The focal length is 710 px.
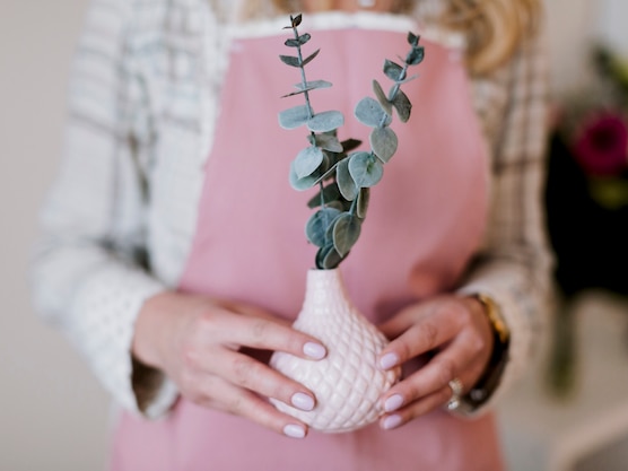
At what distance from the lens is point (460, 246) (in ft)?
2.35

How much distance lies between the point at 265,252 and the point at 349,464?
0.20 metres

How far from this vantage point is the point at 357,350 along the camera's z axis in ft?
1.62

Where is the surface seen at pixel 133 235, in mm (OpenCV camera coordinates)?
(-191, 0, 755)

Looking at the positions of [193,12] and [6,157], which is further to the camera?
[6,157]

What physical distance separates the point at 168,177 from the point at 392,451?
1.08 feet

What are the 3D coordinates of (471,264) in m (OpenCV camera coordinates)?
(0.18, 0.03, 0.82)

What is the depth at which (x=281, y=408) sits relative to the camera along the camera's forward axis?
0.51 metres

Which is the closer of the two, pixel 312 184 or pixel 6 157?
pixel 312 184

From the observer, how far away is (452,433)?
69 cm

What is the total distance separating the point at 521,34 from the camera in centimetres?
76

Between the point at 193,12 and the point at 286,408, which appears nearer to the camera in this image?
the point at 286,408

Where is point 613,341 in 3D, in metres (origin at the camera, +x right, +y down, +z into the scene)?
(0.70, 0.25, 1.66)

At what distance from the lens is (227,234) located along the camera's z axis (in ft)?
2.09

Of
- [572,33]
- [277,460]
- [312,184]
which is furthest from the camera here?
[572,33]

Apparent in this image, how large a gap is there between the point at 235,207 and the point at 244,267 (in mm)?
54

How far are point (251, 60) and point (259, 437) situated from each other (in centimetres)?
34

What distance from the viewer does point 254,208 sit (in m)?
0.63

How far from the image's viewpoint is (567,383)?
1414 millimetres

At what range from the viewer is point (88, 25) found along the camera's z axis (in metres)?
0.70

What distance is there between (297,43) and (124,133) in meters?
0.34

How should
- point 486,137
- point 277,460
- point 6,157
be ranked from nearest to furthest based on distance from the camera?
point 277,460
point 486,137
point 6,157

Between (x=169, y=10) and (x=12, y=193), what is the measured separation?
0.41 meters
